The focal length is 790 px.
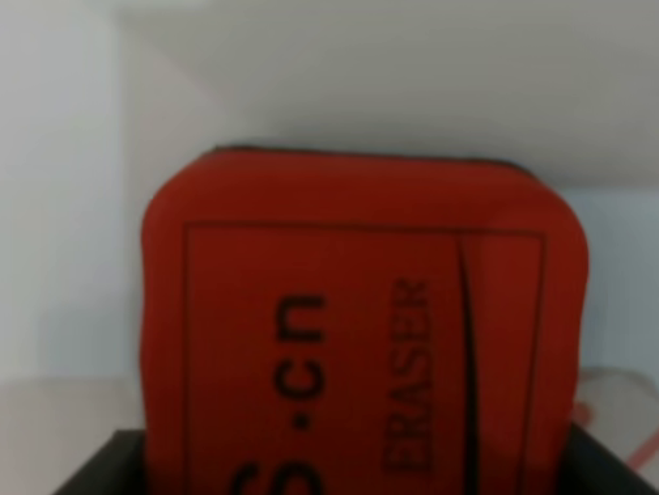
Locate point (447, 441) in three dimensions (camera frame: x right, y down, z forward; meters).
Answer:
(0.017, 0.028, 0.115)

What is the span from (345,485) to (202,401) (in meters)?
0.024

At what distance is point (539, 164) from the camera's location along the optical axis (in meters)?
0.141

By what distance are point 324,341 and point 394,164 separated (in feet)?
0.092

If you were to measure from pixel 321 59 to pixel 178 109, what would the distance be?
0.083 feet

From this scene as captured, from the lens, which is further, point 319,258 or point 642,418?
point 642,418

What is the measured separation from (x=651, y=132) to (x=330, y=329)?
69mm

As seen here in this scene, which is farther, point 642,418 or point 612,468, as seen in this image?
point 642,418

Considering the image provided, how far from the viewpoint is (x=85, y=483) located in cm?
11.0

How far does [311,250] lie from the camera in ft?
0.362

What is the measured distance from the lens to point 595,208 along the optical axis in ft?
0.470

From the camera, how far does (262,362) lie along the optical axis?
0.113m

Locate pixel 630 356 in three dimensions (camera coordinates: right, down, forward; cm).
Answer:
(5.6, 2.0, 15.0)

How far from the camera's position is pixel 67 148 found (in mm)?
136

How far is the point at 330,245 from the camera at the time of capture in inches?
4.34

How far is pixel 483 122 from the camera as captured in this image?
13.8 cm

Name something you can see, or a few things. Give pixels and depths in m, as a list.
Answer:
- eraser (361,367): 0.113 m
